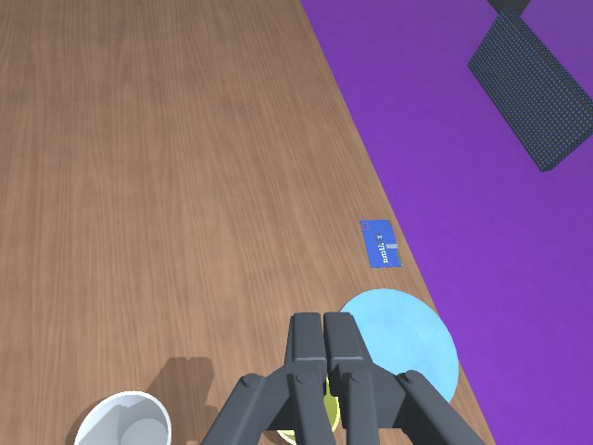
What distance separates the cup near <126, 422> from the camera?
A: 42.1 cm
B: 26.8 cm
Answer: A
Find the distance between the card near <381, 244> and the camera.
A: 9.5 cm
B: 62.1 cm
C: 33.2 cm
D: 17.7 cm
Answer: B
Is the surface at <530, 224> farther from the camera than the surface at <28, 247>, or is it the other way around?
A: the surface at <530, 224>
B: the surface at <28, 247>
Answer: A
Calculate the distance from the card near <381, 244> to the cup near <126, 422>.
A: 42.1 cm
B: 89.7 cm
C: 61.5 cm
Answer: A
